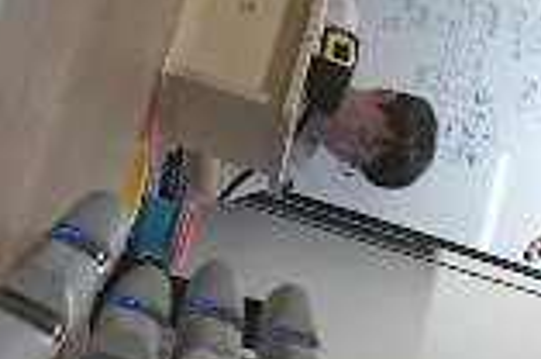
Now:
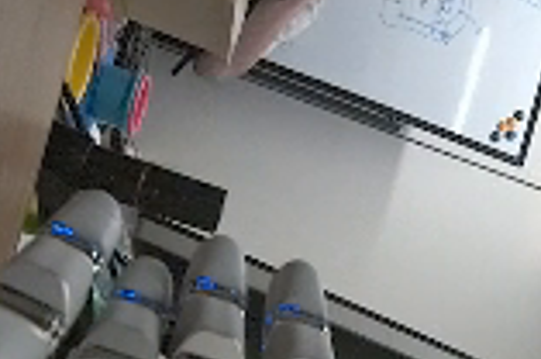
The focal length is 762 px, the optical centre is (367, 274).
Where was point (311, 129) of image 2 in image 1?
[344, 258]
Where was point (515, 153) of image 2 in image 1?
out of view
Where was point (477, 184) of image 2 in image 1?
[514, 304]
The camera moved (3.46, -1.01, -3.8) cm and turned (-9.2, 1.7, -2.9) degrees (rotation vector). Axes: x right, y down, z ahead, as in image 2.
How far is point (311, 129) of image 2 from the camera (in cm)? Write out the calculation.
Match in image 1: (344, 258)
Lens distortion: small, but non-square pixels can throw off triangulation
Depth ≈ 220.3 cm
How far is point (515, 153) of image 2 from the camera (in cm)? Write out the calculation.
Match in image 1: out of view, so can't triangulate
Depth ≈ 207.5 cm
